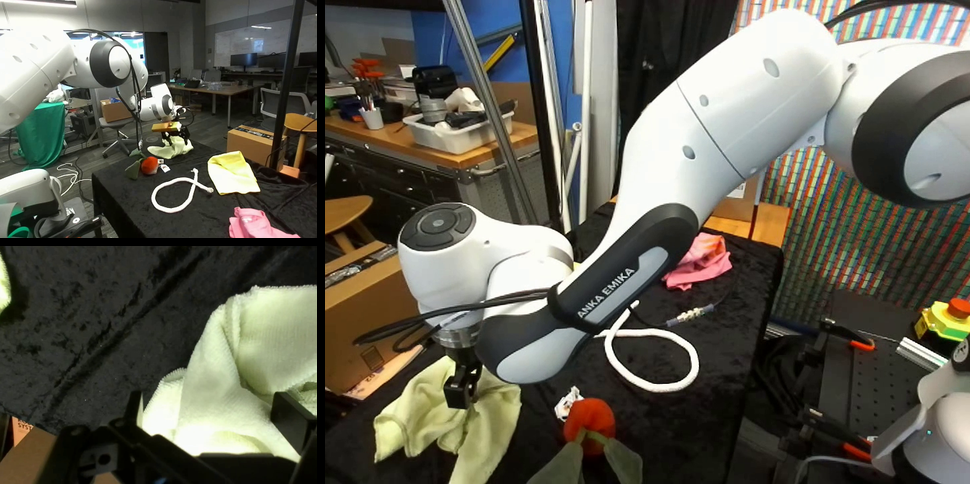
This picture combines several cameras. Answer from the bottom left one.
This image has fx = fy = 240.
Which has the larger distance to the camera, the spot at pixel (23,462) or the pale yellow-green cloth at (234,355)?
My answer is the spot at pixel (23,462).
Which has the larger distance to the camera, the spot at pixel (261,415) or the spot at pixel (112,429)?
My answer is the spot at pixel (261,415).
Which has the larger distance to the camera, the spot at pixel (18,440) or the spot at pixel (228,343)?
My answer is the spot at pixel (18,440).
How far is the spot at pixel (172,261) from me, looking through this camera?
It's roughly 7.1 inches from the lens.
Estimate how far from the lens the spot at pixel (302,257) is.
Maybe 6.3 inches.
